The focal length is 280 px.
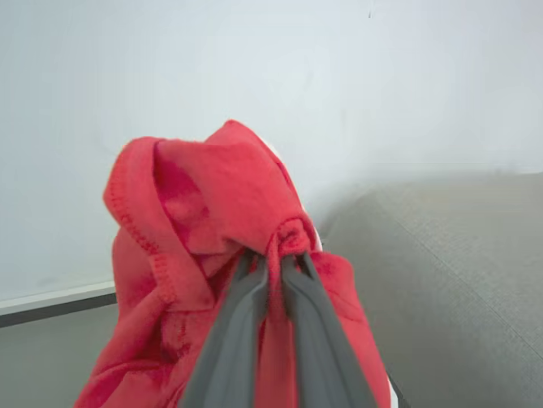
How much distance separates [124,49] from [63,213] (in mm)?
270

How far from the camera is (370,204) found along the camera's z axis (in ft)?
1.87

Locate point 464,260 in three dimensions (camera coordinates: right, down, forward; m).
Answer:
(0.317, 0.092, 0.445)

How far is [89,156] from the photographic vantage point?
1.330ft

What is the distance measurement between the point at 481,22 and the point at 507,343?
2.140ft

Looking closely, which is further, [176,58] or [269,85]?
[269,85]

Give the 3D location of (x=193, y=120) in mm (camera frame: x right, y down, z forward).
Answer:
(-124, -135, 448)

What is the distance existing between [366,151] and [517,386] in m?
0.51

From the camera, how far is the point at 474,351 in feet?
1.21

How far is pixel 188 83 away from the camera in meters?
0.41

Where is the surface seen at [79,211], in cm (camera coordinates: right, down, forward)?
(-31.4, 1.1, 44.3)

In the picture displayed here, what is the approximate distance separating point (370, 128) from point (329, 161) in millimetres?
120

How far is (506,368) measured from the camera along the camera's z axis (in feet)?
1.12

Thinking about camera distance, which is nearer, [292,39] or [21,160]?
[21,160]

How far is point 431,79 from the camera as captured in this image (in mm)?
637

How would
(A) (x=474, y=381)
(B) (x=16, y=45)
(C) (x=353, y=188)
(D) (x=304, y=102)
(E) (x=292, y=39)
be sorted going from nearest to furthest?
1. (B) (x=16, y=45)
2. (A) (x=474, y=381)
3. (E) (x=292, y=39)
4. (D) (x=304, y=102)
5. (C) (x=353, y=188)

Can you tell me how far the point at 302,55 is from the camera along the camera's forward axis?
46.9 centimetres

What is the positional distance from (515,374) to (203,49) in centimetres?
60.4

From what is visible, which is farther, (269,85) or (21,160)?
(269,85)

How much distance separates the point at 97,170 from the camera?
42.2 centimetres

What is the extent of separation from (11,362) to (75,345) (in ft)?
0.35

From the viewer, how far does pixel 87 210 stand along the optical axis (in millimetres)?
450

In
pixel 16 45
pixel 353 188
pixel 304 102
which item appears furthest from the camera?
pixel 353 188
